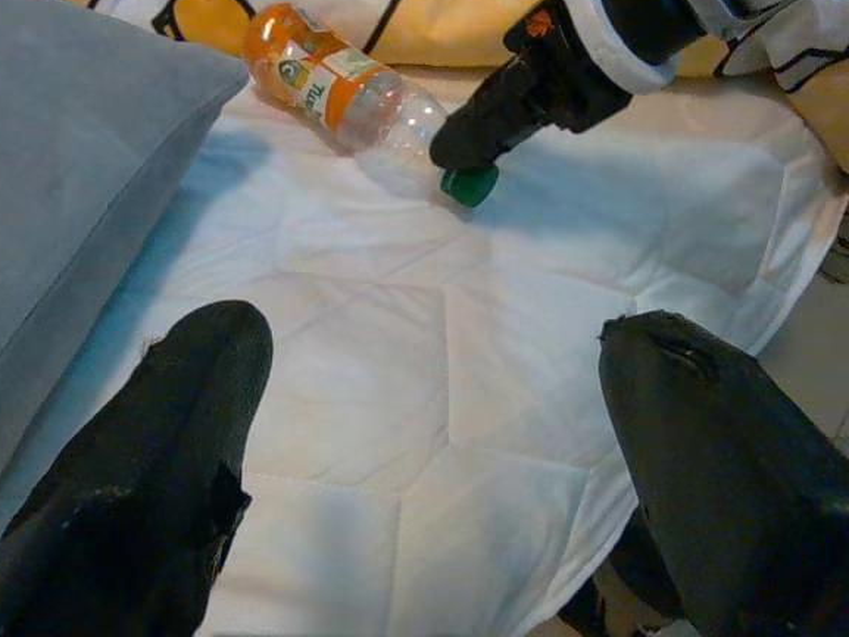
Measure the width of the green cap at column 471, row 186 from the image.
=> 2.8 centimeters.
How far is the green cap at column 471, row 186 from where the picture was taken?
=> 32.0 centimeters.
